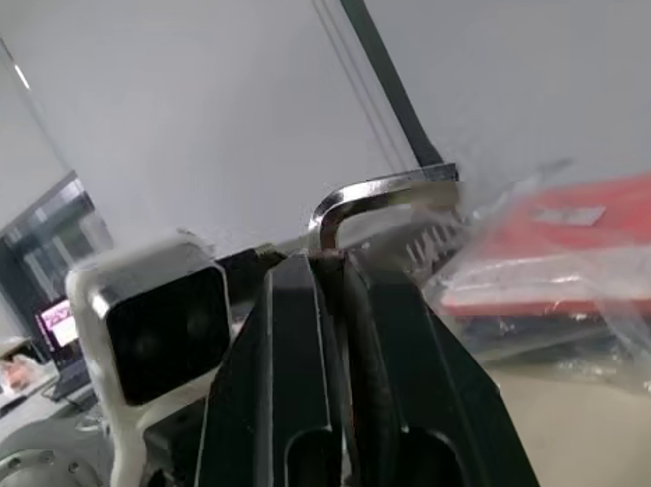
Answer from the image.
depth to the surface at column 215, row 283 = 6.8 inches
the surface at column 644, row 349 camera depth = 13.9 inches
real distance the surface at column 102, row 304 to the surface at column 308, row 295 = 3.9 inches
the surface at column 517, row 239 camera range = 20.0 inches
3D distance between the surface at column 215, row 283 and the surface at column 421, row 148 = 37.8 inches
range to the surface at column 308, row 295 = 3.0 inches
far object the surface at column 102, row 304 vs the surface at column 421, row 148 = the surface at column 421, row 148
